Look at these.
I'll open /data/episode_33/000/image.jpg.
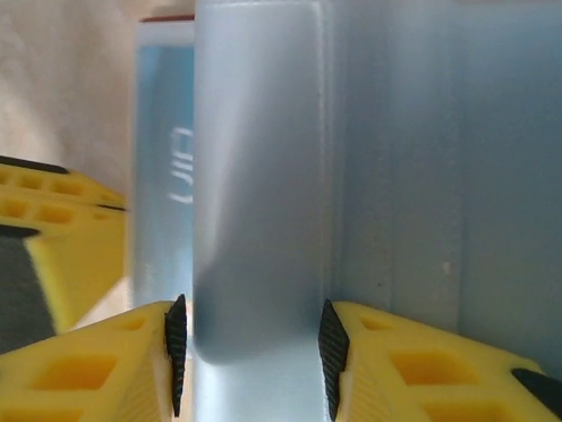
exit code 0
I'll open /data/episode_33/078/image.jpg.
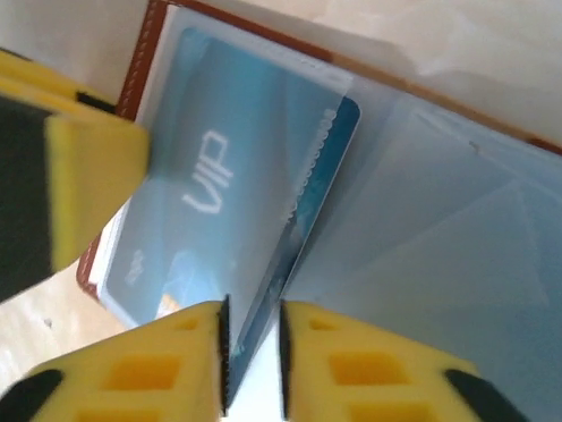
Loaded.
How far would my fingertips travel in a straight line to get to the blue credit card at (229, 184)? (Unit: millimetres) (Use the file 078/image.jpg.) My estimate: 33 millimeters.
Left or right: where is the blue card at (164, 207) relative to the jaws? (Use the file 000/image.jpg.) Confirmed: left.
